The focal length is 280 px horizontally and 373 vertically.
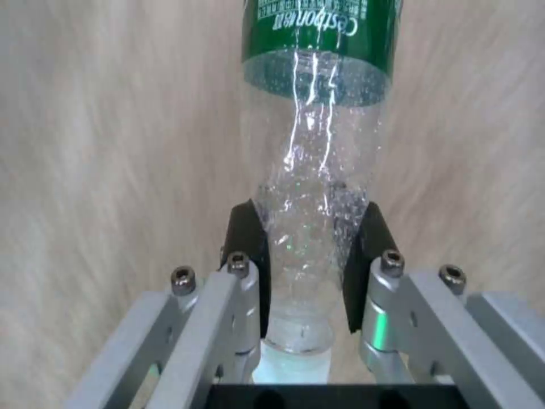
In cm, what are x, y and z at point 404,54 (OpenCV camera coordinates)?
(12.9, -11.2, 27.2)

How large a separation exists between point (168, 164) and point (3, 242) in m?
0.152

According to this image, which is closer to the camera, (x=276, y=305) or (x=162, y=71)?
(x=276, y=305)

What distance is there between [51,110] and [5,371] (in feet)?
0.576

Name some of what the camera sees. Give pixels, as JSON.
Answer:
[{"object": "green label", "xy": [321, 42]}]

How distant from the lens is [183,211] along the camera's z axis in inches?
9.70

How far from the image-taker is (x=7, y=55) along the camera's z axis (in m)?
0.278

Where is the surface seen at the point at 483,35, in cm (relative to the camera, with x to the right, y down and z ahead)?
(20.9, -12.8, 27.4)

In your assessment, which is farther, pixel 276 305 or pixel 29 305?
pixel 29 305

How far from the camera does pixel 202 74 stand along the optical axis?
271mm

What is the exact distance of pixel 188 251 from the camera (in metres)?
0.240

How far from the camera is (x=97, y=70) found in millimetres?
273

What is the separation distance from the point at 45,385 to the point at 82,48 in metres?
0.235

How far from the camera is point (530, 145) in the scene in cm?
25.3

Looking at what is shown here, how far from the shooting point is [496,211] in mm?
243

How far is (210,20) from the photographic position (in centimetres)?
28.1

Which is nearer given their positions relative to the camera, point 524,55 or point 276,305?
point 276,305

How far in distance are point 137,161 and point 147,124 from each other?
0.029m
